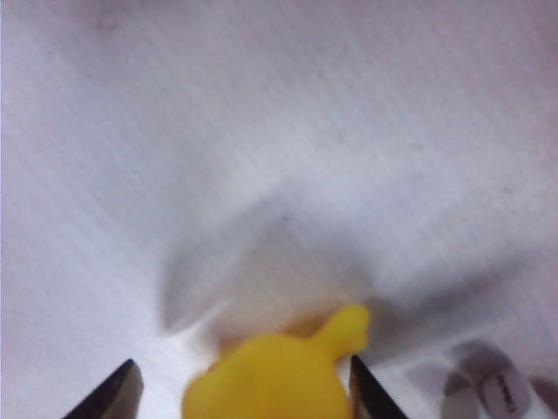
what depth is the duck at [275, 381] at
Measure in millimetres.
Answer: 84mm
I want to know how far point [242, 260] is from the camera. Measure in millimetres.
Answer: 96mm
What's the 3D distance point [307, 100] to the duck at [275, 381]? Measure in millimetres.
Answer: 59mm
From the camera's point of view, is point [307, 100] more than 49mm away? (Y/N)
Answer: Y
Point [96, 189] is how far from the camera? Measure in millimetres.
Answer: 95mm
Point [472, 144] — depth? Measure in millimetres.
Answer: 79mm
